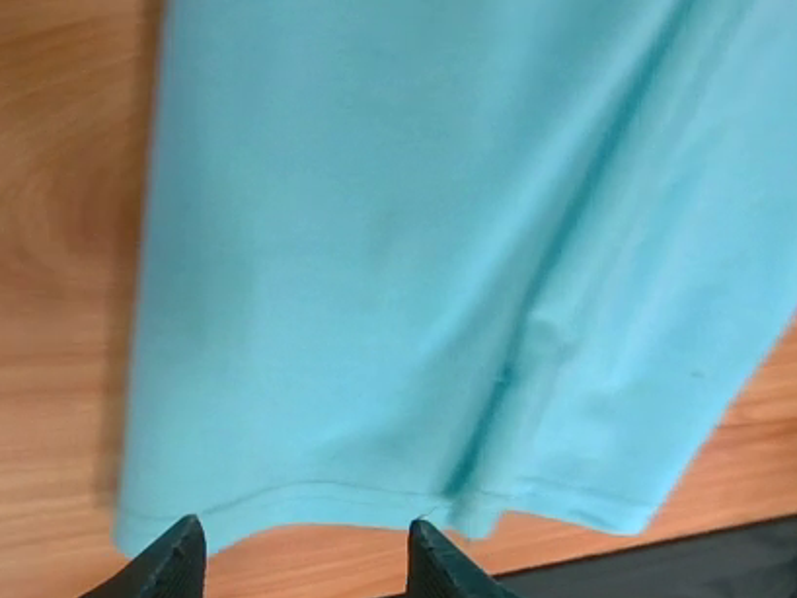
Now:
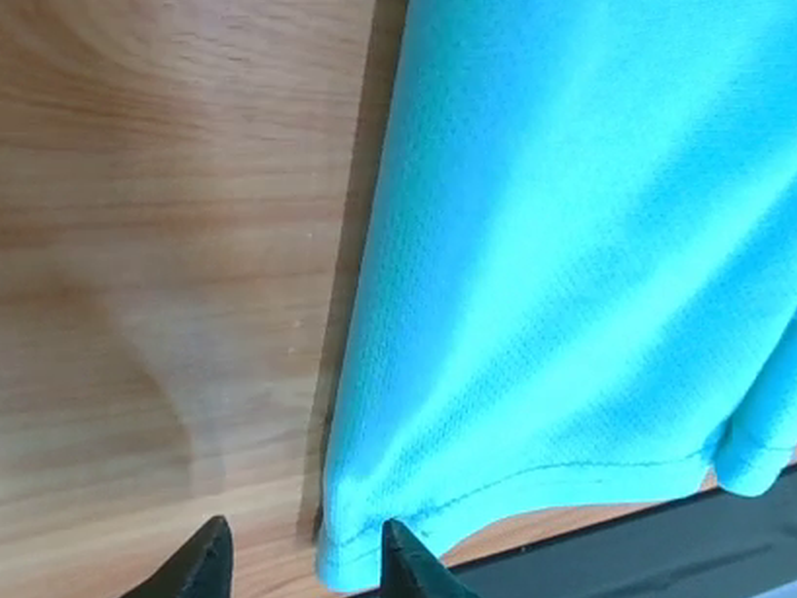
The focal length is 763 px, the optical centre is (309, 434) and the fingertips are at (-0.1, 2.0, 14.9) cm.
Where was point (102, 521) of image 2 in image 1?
[67, 539]
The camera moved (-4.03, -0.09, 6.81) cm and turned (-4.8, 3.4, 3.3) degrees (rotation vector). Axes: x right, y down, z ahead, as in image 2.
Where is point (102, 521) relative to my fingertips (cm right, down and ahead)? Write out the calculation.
Same point in image 1: (67, 539)
Lens distortion: small
With the camera's turn undone = (67, 539) rotated by (4.8, -3.4, -3.3) degrees = (23, 491)
Shift in x = 23 - 102 = -79 px
Pixels from centre = 23 - 309 = -286 px
Depth = (focal length * move right - pixels from centre * move ahead) / shift = (763 * (-4.03) - (-286) * 6.81) / (-79) = (-3074.89 - (-1947.66)) / (-79) = -1127.23 / (-79) = 14.3 cm
Right of the camera = (x - centre x) * depth / focal length = (102 - 309) * 14.3 / 763 = -3.9 cm
Down from the camera = (y - centre y) * depth / focal length = (521 - 434) * 14.3 / 763 = 1.6 cm
Offset = (right, down, depth) - fingertips = (-3.9, 1.6, 14.3) - (-0.1, 2.0, 14.9) = (-3.8, -0.4, -0.6) cm
Between the fingers? maybe
